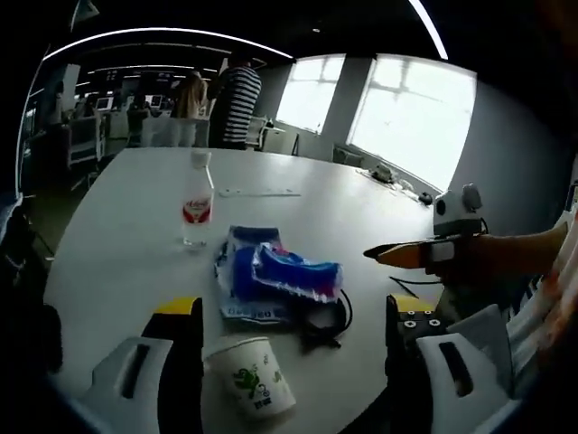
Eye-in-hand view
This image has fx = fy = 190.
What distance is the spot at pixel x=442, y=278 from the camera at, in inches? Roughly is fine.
Around 8 in.
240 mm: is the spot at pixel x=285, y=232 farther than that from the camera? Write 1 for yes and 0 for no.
1
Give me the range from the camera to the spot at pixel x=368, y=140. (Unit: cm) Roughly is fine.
Roughly 260 cm.
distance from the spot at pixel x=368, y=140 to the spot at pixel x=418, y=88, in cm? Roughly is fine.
120 cm
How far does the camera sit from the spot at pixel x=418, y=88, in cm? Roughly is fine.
The spot at pixel x=418, y=88 sits about 180 cm away.
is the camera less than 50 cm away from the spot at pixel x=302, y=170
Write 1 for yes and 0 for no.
0
